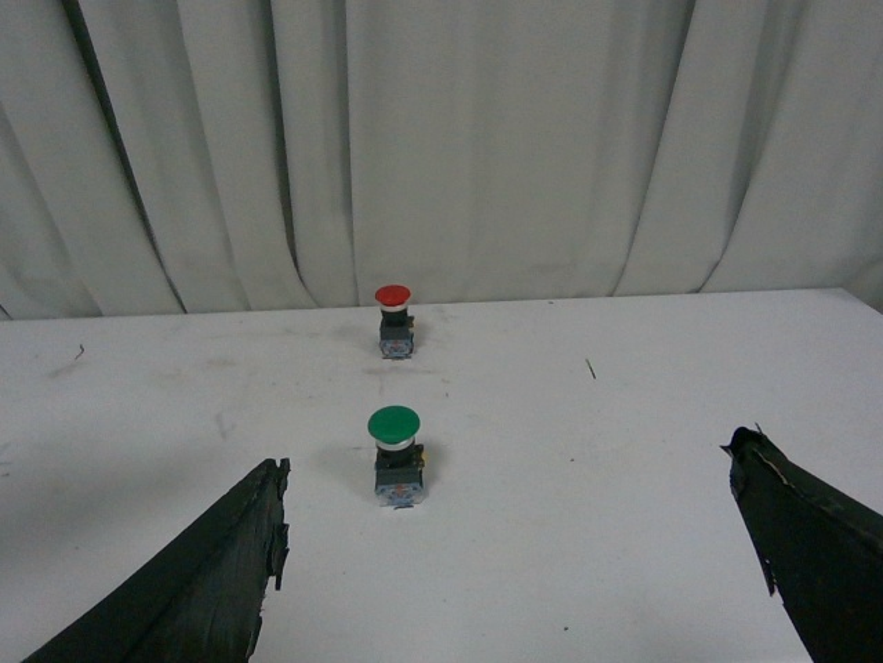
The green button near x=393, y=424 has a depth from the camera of 40.1 cm.
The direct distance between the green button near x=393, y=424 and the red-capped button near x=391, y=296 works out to 21.3 cm.
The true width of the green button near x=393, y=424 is 3.6 cm.
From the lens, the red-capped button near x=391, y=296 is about 58.4 cm away.
